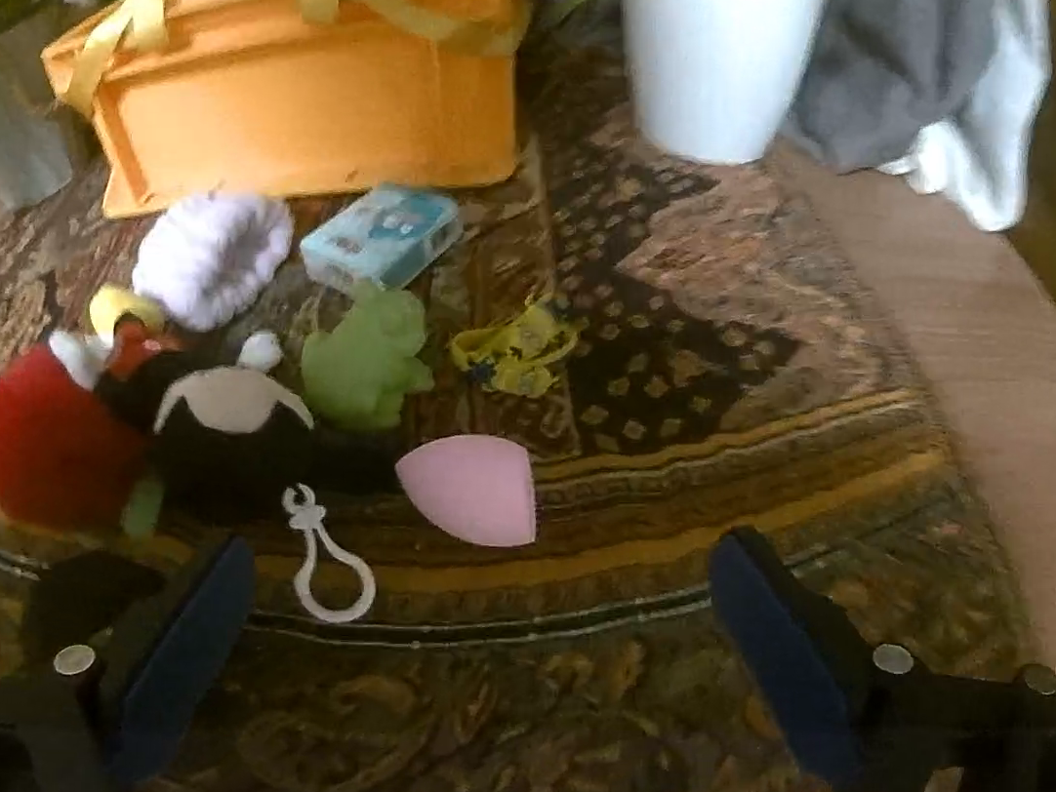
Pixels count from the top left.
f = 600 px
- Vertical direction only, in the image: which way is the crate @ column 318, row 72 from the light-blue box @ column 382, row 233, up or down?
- up
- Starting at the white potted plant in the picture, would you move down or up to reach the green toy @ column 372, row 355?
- down
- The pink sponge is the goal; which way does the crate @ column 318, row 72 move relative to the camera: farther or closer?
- closer
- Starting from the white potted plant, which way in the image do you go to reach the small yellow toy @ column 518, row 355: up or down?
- down
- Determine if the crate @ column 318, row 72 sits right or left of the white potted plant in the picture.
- left
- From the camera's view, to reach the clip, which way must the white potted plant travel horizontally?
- left
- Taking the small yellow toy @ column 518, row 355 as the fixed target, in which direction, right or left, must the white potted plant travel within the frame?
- left
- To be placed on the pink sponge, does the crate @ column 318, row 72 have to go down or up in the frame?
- down
